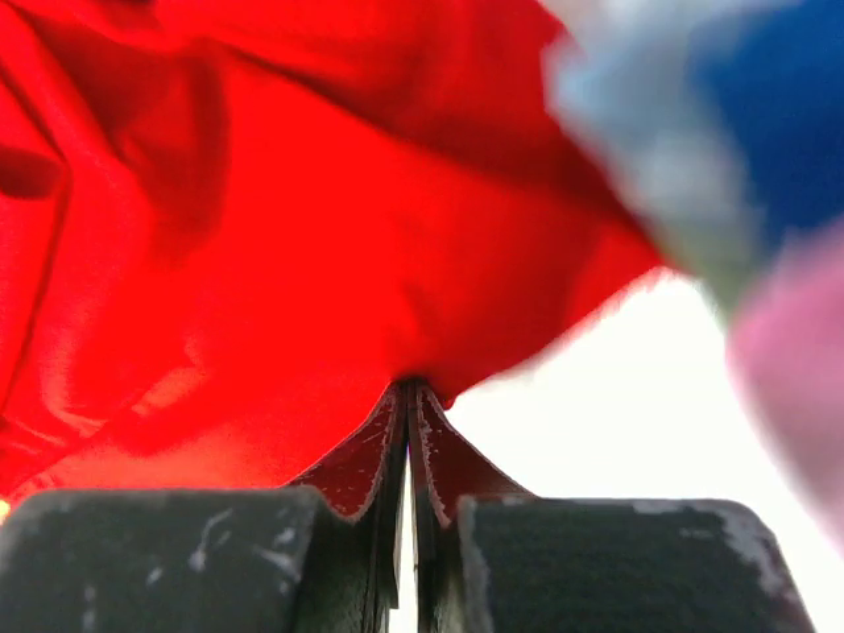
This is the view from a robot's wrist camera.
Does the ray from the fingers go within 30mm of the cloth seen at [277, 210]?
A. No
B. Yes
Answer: A
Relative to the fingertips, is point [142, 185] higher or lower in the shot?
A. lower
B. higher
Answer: B
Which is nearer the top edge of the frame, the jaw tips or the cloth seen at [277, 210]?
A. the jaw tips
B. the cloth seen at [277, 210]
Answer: B
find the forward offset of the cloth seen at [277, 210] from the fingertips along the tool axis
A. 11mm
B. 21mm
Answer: B
